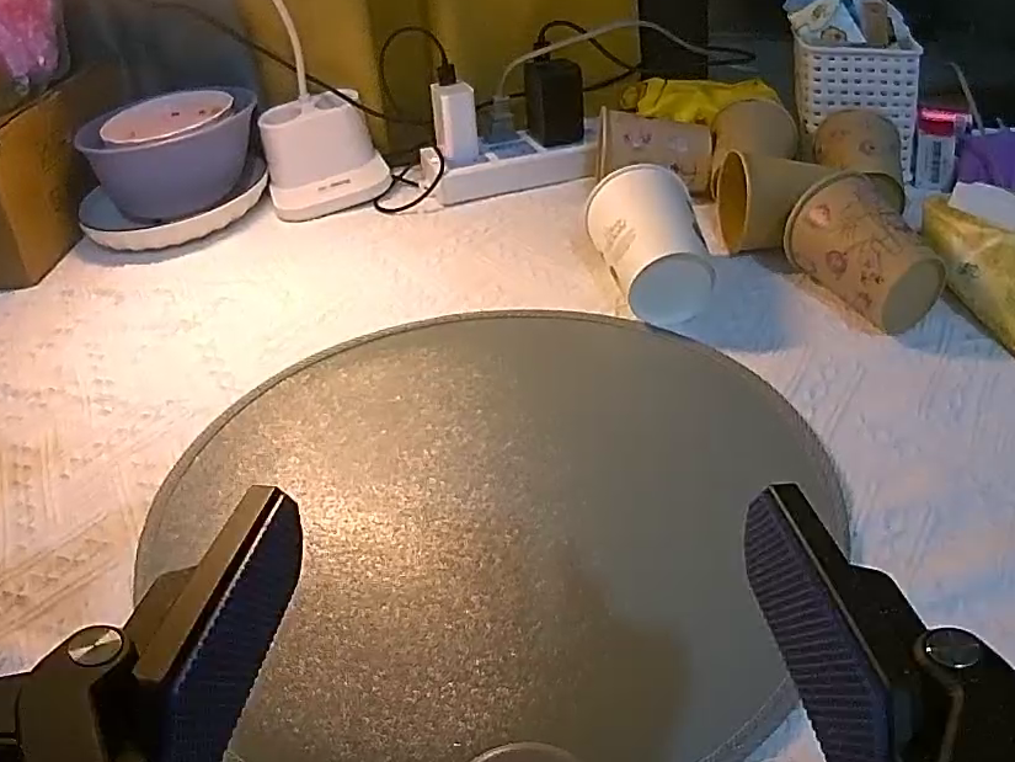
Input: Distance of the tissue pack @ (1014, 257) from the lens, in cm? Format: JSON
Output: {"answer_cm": 34.8}
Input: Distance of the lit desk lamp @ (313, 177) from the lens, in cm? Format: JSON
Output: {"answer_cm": 60.5}
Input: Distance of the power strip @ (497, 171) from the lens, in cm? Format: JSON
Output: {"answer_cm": 58.7}
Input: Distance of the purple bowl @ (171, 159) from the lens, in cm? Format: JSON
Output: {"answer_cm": 52.9}
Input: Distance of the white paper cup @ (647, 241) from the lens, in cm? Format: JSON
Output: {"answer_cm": 40.4}
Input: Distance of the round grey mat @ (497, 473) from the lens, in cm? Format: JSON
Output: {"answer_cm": 32.5}
